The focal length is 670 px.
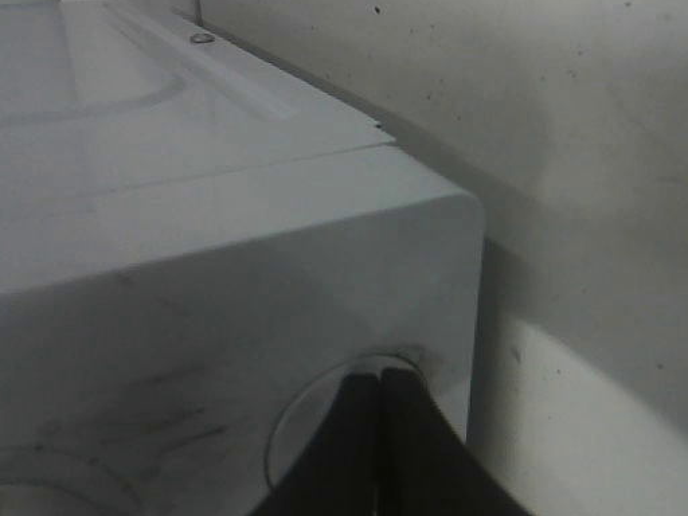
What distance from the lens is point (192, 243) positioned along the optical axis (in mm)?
103

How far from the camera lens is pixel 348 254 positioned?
115 millimetres

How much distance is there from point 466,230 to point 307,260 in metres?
0.033

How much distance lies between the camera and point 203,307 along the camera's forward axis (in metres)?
0.105

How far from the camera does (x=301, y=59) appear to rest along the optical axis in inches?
9.28

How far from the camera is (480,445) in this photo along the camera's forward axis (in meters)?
0.178

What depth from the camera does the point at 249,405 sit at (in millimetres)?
116

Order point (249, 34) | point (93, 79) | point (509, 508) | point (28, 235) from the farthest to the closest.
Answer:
point (249, 34) → point (93, 79) → point (28, 235) → point (509, 508)

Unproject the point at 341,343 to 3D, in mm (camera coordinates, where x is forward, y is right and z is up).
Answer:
(121, 0, -15)

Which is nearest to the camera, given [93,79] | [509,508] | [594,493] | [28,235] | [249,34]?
[509,508]

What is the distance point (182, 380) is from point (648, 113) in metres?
0.088

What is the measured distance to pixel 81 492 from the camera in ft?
0.341

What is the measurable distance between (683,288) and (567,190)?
3.0cm

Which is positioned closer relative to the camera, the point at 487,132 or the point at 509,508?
the point at 509,508

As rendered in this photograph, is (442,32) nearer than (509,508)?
No

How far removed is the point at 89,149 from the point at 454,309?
80mm

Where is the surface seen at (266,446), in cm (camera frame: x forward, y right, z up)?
(12.2, -1.4, -3.4)

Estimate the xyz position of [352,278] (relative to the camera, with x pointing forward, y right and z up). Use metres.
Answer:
(0.117, 0.002, -0.004)

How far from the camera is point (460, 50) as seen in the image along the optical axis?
0.152 metres

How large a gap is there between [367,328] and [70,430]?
5.1cm

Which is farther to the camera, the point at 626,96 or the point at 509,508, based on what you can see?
the point at 626,96

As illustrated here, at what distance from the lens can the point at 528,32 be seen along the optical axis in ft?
0.429

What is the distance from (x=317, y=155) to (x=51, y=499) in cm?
7.7
